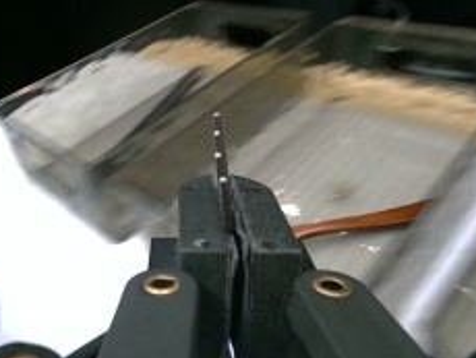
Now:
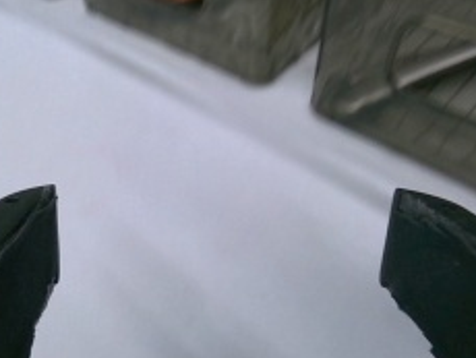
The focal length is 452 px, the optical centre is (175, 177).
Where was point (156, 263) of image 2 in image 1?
out of view
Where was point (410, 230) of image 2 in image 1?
on the gripper
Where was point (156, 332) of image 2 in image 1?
out of view
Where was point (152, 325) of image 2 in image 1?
out of view
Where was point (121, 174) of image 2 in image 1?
out of view
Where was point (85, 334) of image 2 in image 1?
out of view
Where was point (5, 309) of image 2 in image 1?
on the gripper
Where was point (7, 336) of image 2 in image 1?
on the gripper
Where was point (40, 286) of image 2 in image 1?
on the gripper
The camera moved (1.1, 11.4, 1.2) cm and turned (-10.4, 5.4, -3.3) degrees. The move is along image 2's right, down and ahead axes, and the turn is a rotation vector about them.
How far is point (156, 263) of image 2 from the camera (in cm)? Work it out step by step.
Same point in image 1: out of view, so can't triangulate
Estimated depth ≈ 16.9 cm
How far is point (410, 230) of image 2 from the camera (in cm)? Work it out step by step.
Same point in image 1: it moves with the camera, so can't triangulate
Estimated depth ≈ 8.7 cm
